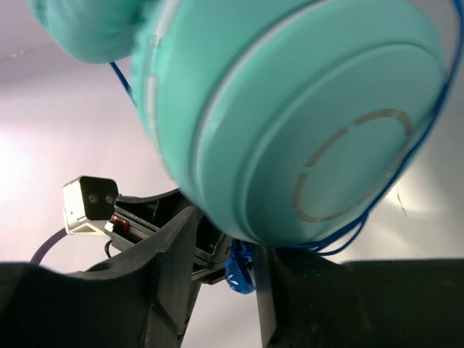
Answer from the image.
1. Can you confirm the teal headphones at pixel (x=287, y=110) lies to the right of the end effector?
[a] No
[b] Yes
b
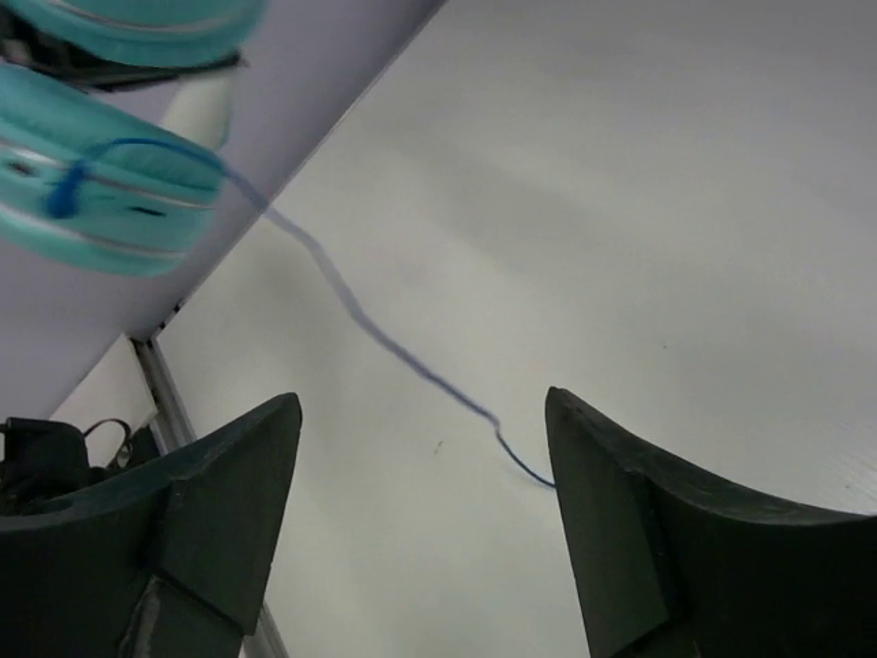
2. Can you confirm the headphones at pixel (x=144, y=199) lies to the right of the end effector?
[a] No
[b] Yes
a
